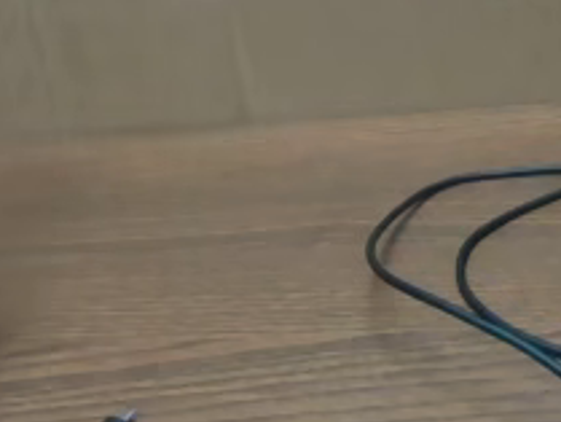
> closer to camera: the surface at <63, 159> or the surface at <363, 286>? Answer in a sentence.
Between the surface at <63, 159> and the surface at <363, 286>, the one closer to the camera is the surface at <363, 286>.
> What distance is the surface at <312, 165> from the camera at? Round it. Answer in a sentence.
The distance from the camera to the surface at <312, 165> is 58 cm.
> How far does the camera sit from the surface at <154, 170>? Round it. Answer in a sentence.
The surface at <154, 170> appears at a camera distance of 61 cm.
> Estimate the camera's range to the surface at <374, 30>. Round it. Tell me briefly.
The surface at <374, 30> is at a depth of 60 cm.
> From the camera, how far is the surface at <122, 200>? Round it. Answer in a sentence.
The surface at <122, 200> has a depth from the camera of 58 cm.
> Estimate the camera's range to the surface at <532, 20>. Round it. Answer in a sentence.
The surface at <532, 20> has a depth from the camera of 58 cm.
